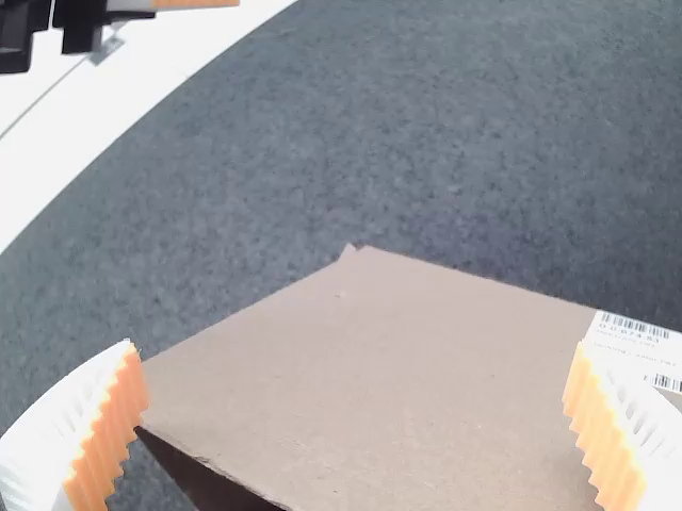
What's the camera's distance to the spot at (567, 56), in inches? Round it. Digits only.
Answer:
15
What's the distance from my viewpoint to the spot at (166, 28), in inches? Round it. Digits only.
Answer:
24
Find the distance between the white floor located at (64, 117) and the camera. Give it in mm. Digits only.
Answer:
561
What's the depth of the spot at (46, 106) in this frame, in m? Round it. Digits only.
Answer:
0.60
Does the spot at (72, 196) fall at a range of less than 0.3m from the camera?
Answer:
no
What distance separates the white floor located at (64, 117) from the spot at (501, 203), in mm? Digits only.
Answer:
485
